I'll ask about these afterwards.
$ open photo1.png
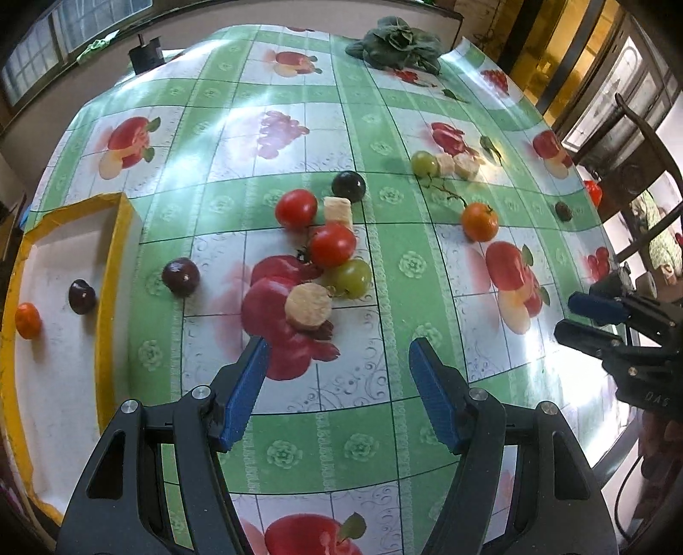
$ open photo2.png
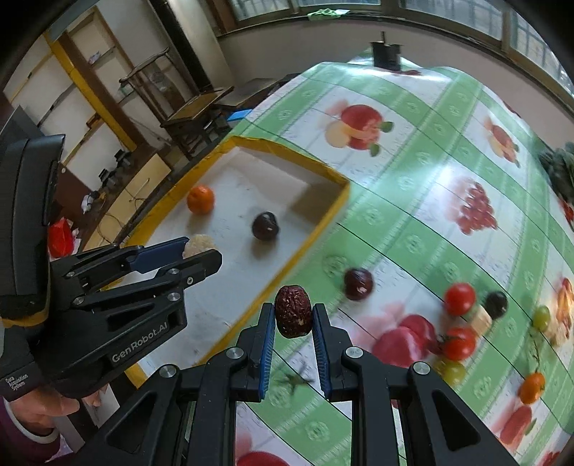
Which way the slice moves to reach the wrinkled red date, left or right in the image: right.
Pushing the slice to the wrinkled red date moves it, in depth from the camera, closer
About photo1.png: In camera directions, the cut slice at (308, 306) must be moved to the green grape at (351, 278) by 0.027 m to the right, 0.018 m up and 0.005 m forward.
